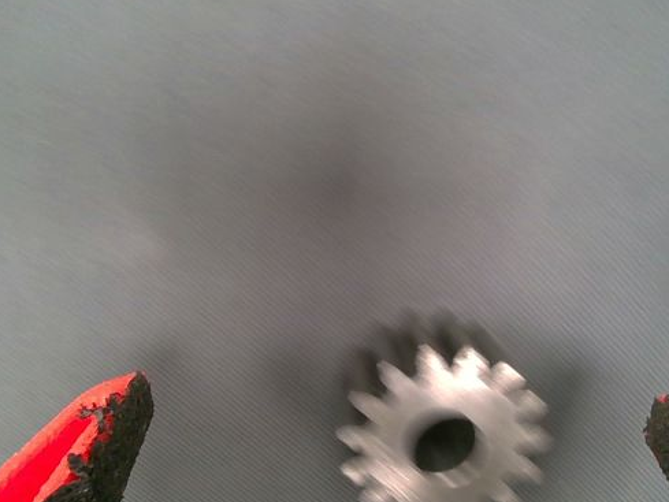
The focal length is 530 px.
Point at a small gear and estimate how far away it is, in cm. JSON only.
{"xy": [469, 394], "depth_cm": 10.2}
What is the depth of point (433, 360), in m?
0.100
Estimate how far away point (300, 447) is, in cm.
13.1
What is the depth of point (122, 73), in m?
0.107
